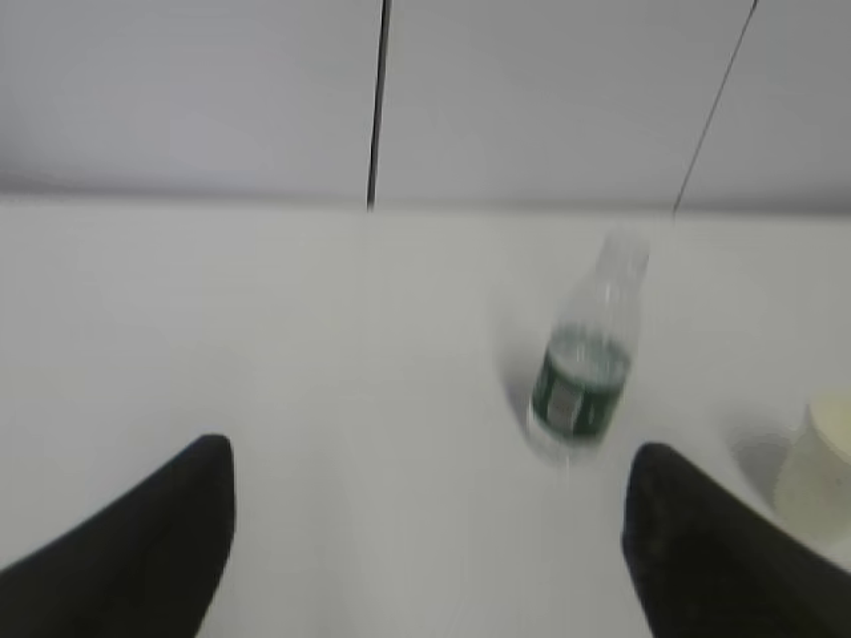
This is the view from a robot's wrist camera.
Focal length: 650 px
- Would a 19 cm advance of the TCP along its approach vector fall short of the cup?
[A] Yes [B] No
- A
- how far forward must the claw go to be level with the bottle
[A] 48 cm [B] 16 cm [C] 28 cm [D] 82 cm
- C
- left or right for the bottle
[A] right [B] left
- A
